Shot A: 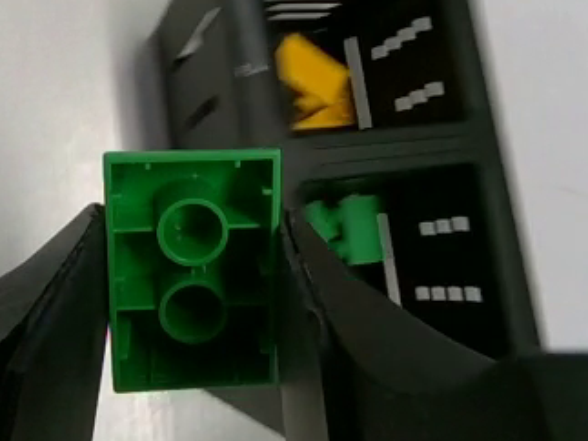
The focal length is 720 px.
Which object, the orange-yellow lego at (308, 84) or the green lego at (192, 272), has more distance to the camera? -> orange-yellow lego
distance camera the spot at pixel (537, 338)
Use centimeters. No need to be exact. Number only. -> 29
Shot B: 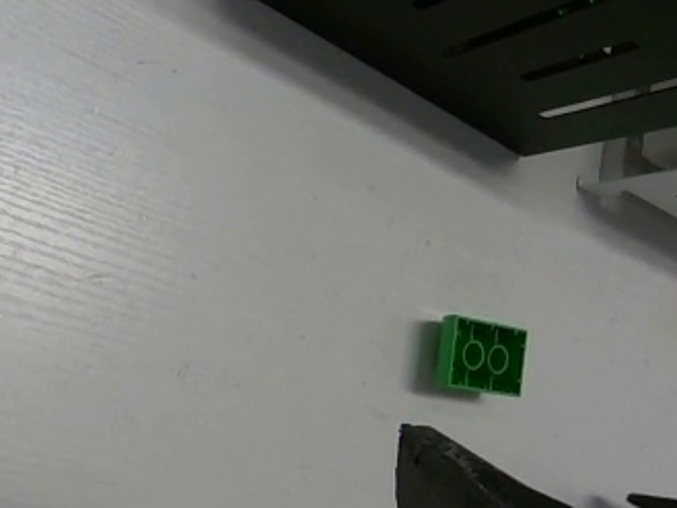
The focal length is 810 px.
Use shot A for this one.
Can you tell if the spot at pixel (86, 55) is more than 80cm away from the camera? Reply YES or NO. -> NO
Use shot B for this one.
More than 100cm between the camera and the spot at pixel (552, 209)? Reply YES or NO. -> NO
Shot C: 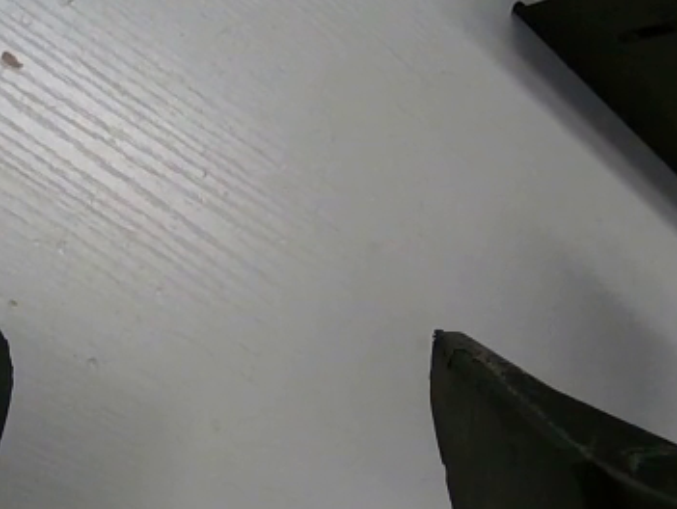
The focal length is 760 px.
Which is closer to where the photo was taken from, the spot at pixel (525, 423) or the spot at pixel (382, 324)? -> spot at pixel (525, 423)
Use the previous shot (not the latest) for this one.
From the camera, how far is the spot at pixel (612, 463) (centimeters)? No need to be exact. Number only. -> 47
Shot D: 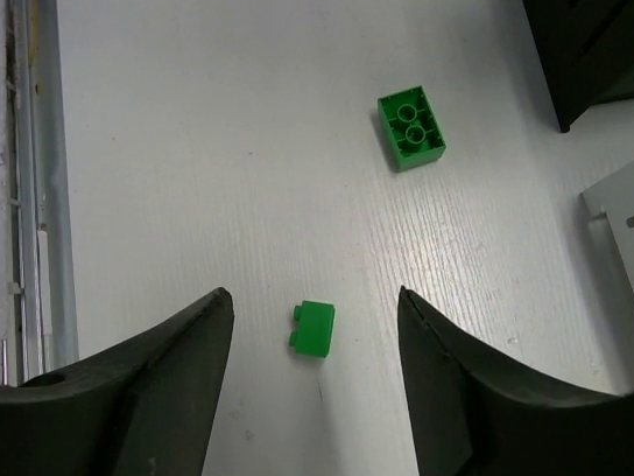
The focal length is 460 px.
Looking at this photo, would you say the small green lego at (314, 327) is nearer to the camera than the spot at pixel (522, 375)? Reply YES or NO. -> NO
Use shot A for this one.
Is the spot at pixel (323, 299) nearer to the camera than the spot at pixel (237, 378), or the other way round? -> spot at pixel (323, 299)
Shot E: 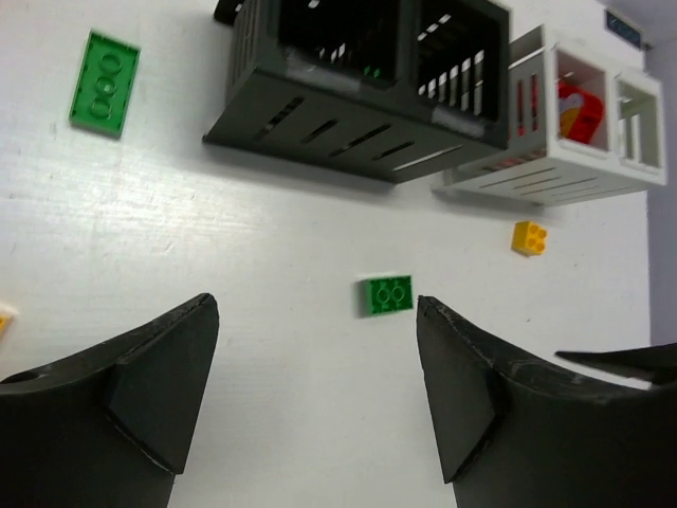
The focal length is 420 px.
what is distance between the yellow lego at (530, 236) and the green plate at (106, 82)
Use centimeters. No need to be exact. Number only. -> 44
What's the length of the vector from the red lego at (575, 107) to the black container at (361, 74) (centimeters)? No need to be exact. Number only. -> 22
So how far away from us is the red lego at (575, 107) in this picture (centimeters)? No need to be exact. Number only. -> 35
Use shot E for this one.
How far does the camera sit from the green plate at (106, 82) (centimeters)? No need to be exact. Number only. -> 28
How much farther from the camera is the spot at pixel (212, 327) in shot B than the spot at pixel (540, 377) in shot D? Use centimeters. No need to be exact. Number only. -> 23
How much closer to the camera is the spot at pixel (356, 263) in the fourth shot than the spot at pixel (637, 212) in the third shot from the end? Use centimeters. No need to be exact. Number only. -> 10
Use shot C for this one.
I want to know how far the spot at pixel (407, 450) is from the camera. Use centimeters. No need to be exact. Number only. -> 33
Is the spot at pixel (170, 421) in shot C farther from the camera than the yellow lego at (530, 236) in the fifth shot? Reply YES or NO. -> NO
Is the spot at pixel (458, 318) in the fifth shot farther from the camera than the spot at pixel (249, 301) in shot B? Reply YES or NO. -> NO
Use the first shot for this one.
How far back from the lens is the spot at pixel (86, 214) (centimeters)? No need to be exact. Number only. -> 14
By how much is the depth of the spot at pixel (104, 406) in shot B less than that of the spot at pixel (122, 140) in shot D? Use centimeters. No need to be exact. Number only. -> 6
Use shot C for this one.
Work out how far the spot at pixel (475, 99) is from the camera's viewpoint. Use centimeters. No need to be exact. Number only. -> 34
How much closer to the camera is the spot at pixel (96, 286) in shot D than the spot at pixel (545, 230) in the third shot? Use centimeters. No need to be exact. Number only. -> 5
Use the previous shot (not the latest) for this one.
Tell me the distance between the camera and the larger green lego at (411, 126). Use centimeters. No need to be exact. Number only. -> 30
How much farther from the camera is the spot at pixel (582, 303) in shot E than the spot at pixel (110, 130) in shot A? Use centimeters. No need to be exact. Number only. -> 19
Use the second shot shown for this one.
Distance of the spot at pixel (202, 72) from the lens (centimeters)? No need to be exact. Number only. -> 32
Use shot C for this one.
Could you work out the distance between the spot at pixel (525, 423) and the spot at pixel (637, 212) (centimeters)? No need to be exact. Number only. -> 33
